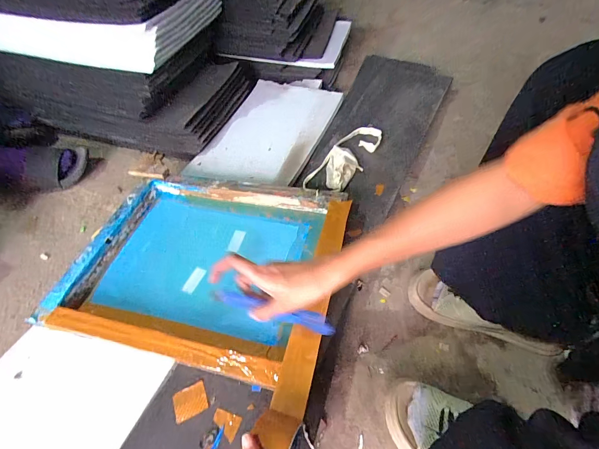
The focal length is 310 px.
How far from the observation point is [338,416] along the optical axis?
1.600ft

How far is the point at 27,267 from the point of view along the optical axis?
0.680 meters

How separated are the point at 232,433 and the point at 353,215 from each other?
1.366ft

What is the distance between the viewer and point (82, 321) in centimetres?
49.9

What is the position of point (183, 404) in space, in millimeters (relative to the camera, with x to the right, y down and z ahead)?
(-166, 257, 449)

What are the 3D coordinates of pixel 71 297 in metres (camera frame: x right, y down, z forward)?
(-0.399, 0.127, 0.553)

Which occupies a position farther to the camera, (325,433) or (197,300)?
(197,300)

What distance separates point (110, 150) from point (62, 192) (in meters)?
0.178

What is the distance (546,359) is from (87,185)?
1.030 meters

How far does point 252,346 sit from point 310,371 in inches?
4.22

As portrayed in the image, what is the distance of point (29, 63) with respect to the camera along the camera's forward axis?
0.764 metres

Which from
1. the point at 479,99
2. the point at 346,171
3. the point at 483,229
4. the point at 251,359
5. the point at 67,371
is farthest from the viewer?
the point at 479,99

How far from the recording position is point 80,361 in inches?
19.80

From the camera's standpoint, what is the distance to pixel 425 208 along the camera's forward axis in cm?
32.7

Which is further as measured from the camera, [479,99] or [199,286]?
[479,99]

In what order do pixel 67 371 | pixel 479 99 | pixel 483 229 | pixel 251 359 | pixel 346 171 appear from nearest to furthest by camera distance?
pixel 483 229 → pixel 251 359 → pixel 67 371 → pixel 346 171 → pixel 479 99

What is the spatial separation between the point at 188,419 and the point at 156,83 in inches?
27.62

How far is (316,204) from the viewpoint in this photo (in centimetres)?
61.9

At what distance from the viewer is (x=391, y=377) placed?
521 mm

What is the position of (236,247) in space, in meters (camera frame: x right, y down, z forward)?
(-0.123, 0.045, 0.619)

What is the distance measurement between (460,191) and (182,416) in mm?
461

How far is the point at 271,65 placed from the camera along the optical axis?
3.148 ft

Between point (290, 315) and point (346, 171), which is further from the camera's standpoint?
point (346, 171)
